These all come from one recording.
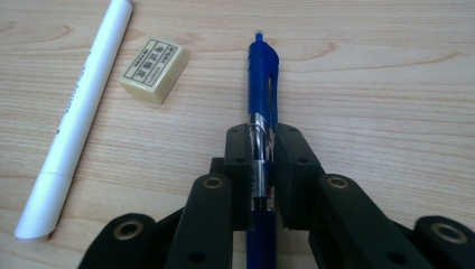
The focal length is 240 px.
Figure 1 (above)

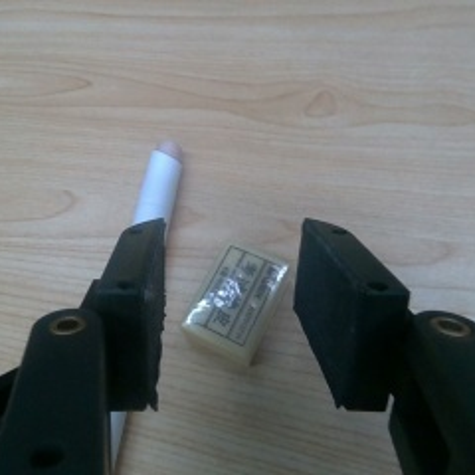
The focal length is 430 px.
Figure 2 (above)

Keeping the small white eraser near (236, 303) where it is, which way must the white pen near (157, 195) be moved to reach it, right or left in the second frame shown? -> right
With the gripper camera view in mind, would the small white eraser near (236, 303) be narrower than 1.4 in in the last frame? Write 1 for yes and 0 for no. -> 1
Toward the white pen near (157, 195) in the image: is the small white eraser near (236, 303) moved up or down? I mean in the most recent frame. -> up
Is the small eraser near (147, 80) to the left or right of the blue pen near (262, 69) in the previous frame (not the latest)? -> left
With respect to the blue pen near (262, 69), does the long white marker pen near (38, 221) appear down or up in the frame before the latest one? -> down
